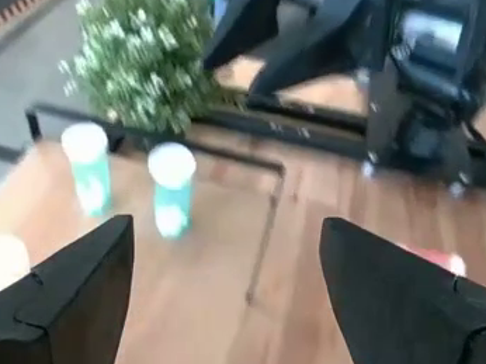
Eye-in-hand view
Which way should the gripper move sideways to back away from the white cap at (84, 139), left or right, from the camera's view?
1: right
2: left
1: right
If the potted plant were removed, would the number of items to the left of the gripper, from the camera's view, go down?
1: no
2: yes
2: yes
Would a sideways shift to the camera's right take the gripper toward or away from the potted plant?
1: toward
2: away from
2: away from
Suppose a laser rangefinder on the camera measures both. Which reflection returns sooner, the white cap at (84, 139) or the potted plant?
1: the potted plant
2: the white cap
2: the white cap
